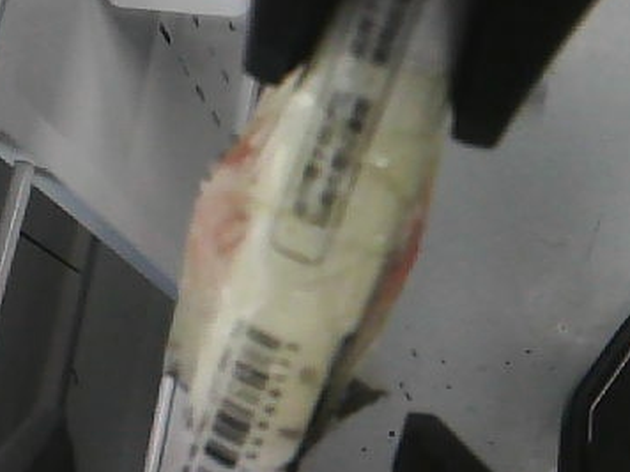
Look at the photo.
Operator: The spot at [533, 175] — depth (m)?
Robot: 1.133 m
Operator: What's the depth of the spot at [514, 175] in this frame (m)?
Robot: 1.137 m
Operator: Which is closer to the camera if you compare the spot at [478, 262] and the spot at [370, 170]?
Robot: the spot at [370, 170]
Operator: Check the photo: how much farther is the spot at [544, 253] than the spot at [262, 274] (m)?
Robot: 1.005 m
